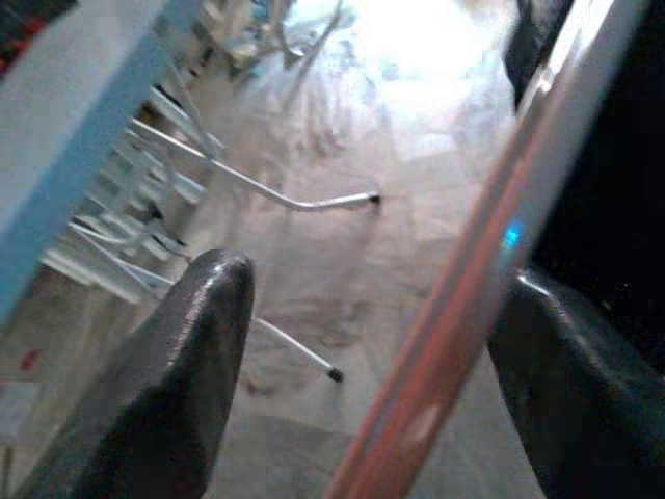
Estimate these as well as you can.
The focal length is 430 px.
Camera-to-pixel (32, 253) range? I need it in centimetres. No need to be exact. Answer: About 40 centimetres
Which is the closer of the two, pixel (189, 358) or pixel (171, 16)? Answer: Pixel (189, 358)
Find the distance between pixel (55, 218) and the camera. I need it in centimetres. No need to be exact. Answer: About 42 centimetres
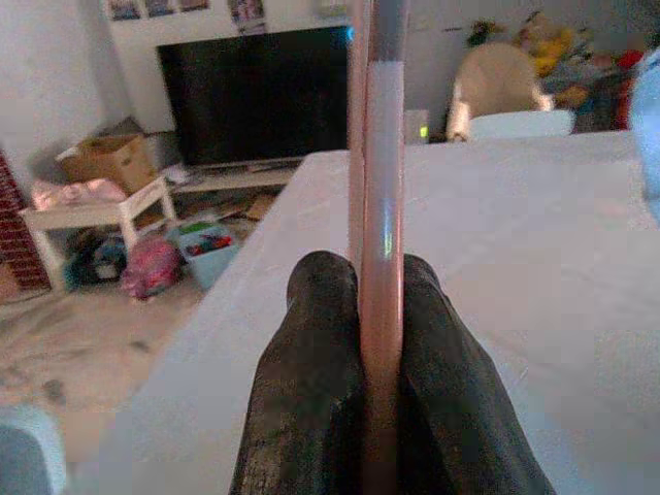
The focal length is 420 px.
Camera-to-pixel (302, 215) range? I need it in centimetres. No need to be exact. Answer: About 52 centimetres
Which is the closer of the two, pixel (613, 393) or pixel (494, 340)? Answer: Pixel (613, 393)
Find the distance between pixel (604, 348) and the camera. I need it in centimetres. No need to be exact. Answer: About 26 centimetres
